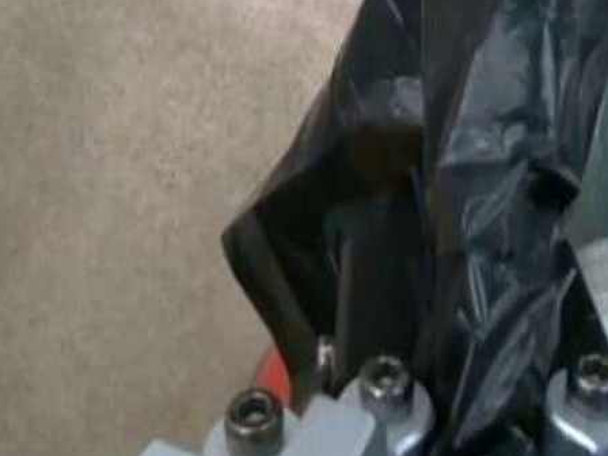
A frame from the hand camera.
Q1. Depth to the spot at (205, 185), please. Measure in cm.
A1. approximately 63.7 cm

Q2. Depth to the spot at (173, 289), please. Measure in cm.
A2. approximately 58.1 cm

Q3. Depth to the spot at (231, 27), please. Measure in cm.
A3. approximately 73.1 cm

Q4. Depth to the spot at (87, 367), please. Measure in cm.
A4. approximately 53.2 cm

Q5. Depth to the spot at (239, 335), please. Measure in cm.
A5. approximately 58.5 cm

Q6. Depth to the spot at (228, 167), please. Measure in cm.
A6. approximately 65.3 cm

